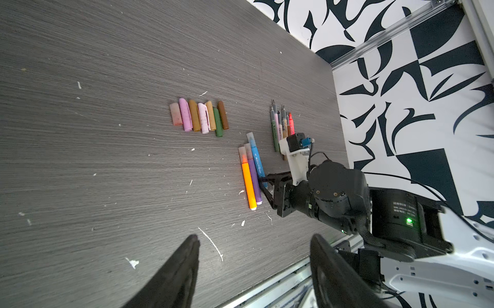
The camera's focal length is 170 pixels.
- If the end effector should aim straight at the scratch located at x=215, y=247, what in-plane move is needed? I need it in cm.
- left by 6.8 centimetres; down by 21.3 centimetres
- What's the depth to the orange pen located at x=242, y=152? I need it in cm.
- approximately 39.1 centimetres
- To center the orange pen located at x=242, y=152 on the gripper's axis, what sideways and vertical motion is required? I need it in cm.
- left by 1.9 centimetres; down by 9.7 centimetres
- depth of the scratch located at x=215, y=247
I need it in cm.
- approximately 32.1 centimetres
